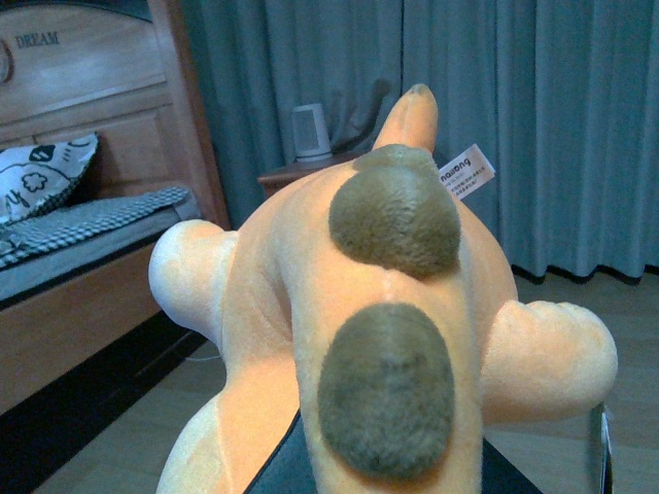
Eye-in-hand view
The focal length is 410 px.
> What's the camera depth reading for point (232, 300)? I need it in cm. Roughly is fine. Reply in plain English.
In this image, the depth of point (232, 300) is roughly 13 centimeters.
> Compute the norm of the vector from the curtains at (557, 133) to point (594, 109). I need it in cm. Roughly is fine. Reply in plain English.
Measured point to point, the curtains at (557, 133) and point (594, 109) are 12 centimeters apart.
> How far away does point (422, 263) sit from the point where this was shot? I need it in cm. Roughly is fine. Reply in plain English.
Point (422, 263) is at a depth of 7 centimeters.
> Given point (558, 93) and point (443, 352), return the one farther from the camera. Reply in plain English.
Looking at point (558, 93) and point (443, 352), the one further back is point (558, 93).
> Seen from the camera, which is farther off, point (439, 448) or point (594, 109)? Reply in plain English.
Measured from the camera, the farther of point (439, 448) and point (594, 109) is point (594, 109).
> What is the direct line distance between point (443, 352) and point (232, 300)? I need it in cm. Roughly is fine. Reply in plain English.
In the real scene, point (443, 352) and point (232, 300) are separated by 8 centimeters, point to point.
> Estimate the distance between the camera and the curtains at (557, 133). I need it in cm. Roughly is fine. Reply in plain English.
From where the picture was taken, the curtains at (557, 133) are about 129 centimeters away.
